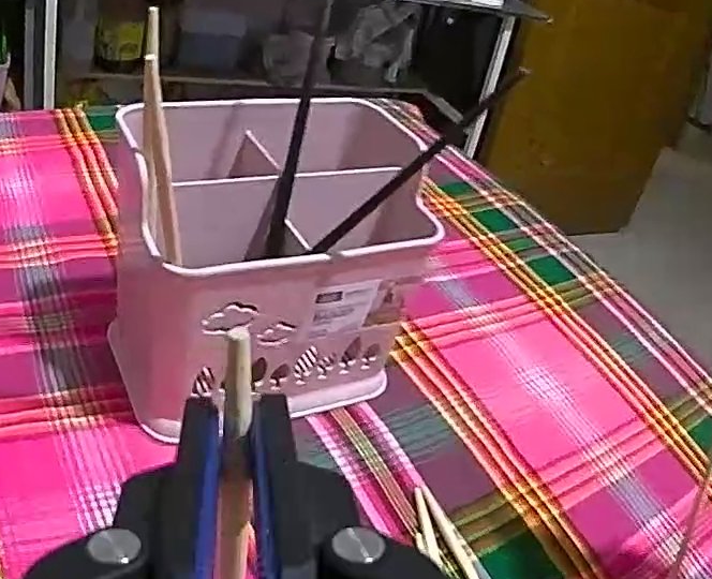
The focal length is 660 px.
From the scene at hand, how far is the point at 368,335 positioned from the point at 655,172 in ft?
9.93

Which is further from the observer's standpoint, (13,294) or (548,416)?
(548,416)

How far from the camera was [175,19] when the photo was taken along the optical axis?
1420 millimetres

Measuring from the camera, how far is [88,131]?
1.772ft

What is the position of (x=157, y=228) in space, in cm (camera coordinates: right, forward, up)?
(-8.4, 27.0, 2.5)

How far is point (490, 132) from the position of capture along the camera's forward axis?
1686 mm

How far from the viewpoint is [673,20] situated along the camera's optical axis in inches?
69.31

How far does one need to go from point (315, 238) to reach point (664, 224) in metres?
2.50

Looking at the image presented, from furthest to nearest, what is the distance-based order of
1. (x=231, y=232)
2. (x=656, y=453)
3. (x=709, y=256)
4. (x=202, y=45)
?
(x=709, y=256)
(x=202, y=45)
(x=656, y=453)
(x=231, y=232)

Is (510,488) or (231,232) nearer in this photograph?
(231,232)

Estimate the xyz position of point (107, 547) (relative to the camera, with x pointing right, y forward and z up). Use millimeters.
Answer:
(-30, 76, -34)

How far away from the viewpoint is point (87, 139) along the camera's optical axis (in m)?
0.53

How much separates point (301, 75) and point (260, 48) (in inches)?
4.93

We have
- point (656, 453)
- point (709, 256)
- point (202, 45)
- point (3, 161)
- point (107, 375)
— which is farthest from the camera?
point (709, 256)

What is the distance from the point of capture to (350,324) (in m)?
0.33

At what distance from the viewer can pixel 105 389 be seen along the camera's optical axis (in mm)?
332

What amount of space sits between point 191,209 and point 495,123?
1.50 m

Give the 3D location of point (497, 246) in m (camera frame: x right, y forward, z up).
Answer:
(0.120, 0.550, 0.035)

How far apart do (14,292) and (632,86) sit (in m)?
1.93

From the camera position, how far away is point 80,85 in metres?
1.42

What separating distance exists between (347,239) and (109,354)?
0.15m

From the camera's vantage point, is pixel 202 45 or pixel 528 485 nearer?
pixel 528 485

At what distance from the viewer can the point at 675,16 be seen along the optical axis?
1.75 meters
